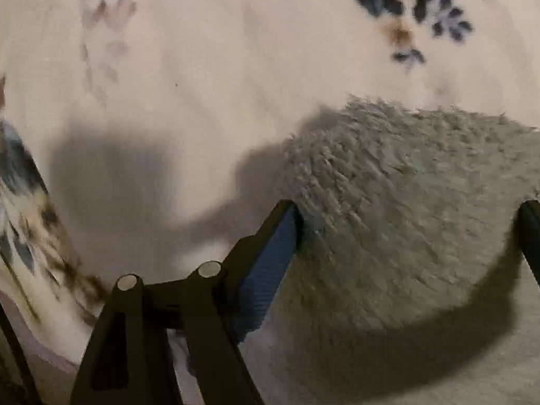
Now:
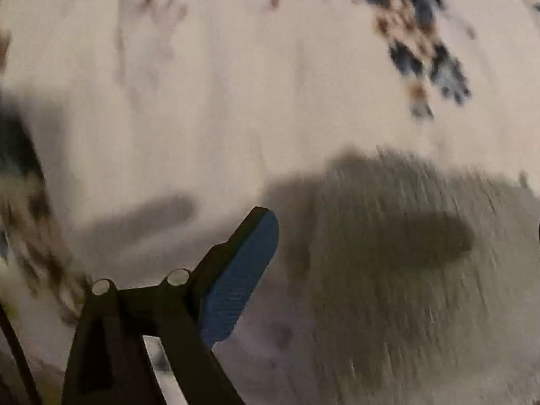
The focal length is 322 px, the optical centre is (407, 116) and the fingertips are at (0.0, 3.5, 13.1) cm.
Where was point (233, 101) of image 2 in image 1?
[186, 79]
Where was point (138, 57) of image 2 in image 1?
[100, 61]
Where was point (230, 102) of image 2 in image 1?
[183, 80]
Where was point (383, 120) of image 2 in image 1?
[358, 70]
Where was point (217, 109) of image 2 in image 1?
[172, 90]
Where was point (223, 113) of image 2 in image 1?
[178, 92]
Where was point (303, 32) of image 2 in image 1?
out of view
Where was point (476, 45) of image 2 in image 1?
out of view
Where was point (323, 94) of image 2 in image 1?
[278, 53]
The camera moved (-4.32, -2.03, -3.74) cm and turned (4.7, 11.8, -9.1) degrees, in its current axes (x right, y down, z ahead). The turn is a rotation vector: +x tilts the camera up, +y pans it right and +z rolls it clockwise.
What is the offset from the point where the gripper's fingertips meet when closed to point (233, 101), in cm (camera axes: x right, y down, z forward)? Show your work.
Match in image 1: (186, 79)
Lens distortion: too large to triangulate
Depth by eye ≈ 14.5 cm
Right of the camera ≈ -8.7 cm
Down from the camera ≈ -0.7 cm
Offset = (right, down, depth) - fingertips = (-8.7, -0.7, 14.5) - (0.0, 3.5, 13.1) = (-8.7, -4.2, 1.4) cm
Would the fingertips close on that exact spot? no
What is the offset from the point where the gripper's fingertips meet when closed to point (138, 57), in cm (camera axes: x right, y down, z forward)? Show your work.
Match in image 1: (100, 61)
Lens distortion: too large to triangulate
Depth by eye ≈ 11.6 cm
Right of the camera ≈ -13.3 cm
Down from the camera ≈ -2.9 cm
Offset = (right, down, depth) - fingertips = (-13.3, -2.9, 11.6) - (0.0, 3.5, 13.1) = (-13.3, -6.4, -1.5) cm
Would the fingertips close on that exact spot? no
